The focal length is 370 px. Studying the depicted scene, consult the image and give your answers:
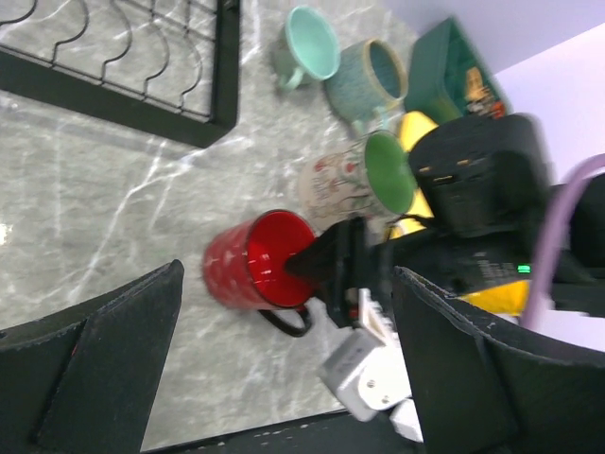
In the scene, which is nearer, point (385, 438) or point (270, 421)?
point (270, 421)

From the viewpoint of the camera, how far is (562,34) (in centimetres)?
78.6

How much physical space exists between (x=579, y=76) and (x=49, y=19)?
938 millimetres

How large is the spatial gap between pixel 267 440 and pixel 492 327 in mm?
358

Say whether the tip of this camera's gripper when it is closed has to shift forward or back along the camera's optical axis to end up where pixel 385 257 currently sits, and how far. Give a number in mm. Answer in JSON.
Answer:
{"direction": "forward", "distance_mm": 126}

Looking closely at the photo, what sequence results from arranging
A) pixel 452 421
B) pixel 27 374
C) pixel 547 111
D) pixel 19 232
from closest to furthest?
1. pixel 27 374
2. pixel 452 421
3. pixel 19 232
4. pixel 547 111

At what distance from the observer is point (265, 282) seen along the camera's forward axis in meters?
0.395

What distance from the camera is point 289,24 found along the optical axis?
42.7 centimetres

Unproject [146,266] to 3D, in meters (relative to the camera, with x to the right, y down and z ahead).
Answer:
(-0.139, 0.033, 0.330)

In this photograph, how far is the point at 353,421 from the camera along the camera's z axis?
0.457m

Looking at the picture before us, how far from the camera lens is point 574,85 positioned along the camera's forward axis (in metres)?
0.779

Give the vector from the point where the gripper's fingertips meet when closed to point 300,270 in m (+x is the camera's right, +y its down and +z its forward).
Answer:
(0.005, 0.019, 0.189)

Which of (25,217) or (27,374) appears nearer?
(27,374)

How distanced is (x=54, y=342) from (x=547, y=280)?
233mm

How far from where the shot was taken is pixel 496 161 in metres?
0.194

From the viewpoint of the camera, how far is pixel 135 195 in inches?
13.16

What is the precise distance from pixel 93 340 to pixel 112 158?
0.928 ft

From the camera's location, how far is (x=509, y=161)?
192 mm

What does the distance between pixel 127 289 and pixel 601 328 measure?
2.796 ft

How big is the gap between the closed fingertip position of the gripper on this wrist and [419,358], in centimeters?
6.0

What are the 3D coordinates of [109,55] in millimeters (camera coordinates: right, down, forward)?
(-178, -162, 340)

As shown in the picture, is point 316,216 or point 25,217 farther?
point 316,216

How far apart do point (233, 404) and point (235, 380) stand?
2.2 centimetres

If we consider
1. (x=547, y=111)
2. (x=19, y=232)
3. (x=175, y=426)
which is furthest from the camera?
(x=547, y=111)

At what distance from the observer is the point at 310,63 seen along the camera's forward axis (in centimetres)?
49.3

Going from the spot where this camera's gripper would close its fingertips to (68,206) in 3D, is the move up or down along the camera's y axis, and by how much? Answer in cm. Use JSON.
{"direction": "up", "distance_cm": 3.6}

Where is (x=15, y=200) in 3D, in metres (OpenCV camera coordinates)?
(-0.214, -0.021, 0.274)
